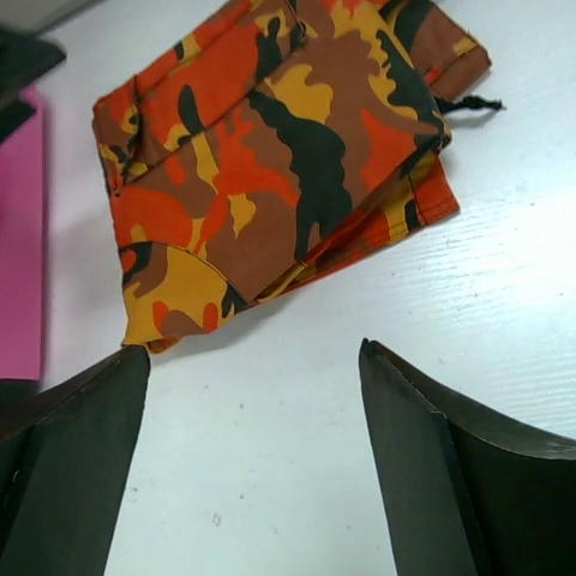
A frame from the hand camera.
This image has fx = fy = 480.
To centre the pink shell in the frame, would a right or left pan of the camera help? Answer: left
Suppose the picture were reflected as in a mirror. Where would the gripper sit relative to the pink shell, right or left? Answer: left
